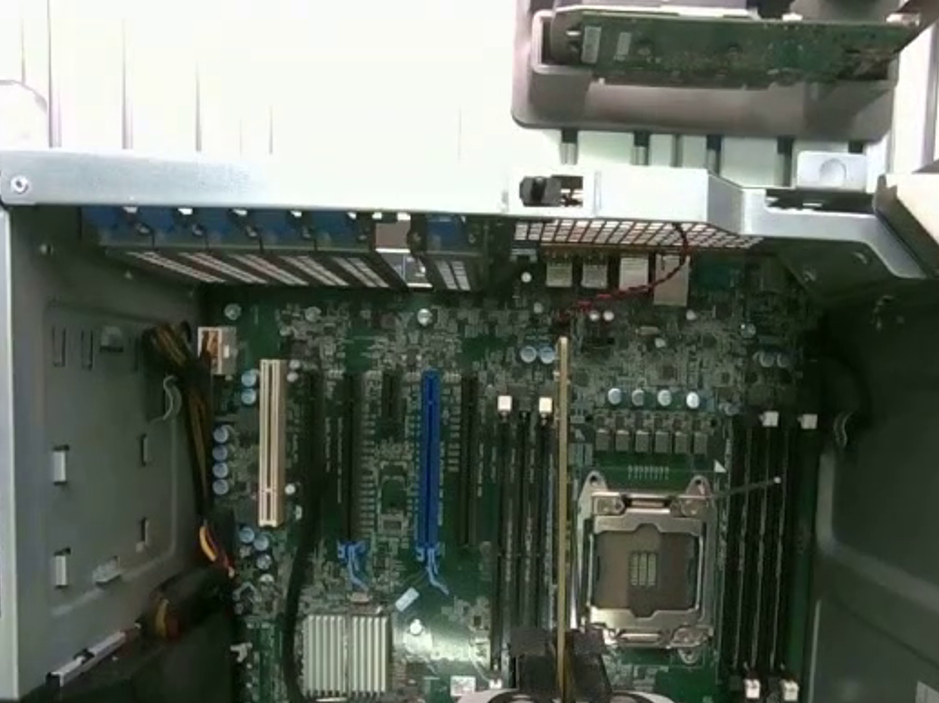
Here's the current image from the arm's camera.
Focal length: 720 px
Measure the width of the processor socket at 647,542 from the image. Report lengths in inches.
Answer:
Approximately 2.8 inches.
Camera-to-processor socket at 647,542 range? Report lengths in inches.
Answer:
It's roughly 15.0 inches from the lens.
